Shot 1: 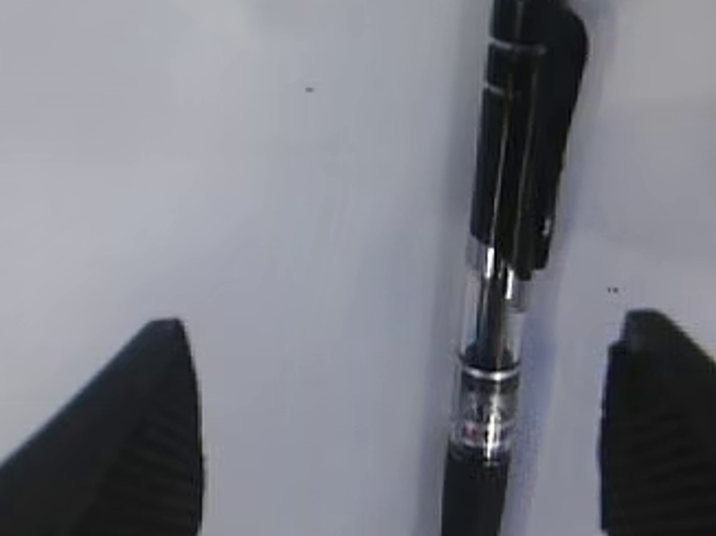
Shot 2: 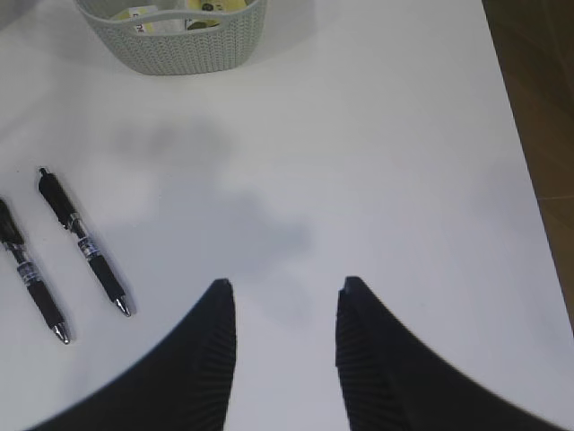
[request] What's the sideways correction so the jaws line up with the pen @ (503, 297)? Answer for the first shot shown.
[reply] Close to 2.0 cm right.
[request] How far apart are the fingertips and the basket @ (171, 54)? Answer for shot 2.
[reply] roughly 30.2 cm
